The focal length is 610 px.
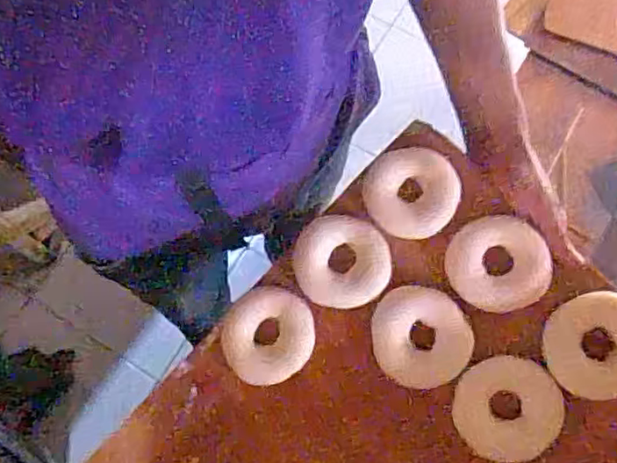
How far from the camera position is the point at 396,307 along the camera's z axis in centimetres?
59.1

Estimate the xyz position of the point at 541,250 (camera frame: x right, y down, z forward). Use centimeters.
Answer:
(22.1, 1.8, 58.5)

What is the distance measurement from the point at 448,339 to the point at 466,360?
2.6cm

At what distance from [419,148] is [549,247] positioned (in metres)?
0.156

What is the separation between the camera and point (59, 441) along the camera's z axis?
58.7 cm

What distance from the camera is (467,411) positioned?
57.6 cm

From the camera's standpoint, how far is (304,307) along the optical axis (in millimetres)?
600

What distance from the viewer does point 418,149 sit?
0.605 metres

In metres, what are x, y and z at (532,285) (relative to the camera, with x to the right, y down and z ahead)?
(0.211, 0.050, 0.582)

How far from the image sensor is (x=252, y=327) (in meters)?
0.598

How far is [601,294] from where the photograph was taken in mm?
576

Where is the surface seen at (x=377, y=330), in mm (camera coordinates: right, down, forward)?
(67, 96, 593)

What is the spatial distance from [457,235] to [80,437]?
1.370ft

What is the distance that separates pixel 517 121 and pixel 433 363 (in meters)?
0.246

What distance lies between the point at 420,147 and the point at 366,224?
95mm

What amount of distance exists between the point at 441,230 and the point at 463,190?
45 millimetres

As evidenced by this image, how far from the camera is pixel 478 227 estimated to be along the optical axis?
0.601 meters

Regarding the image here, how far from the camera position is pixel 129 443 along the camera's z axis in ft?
2.000
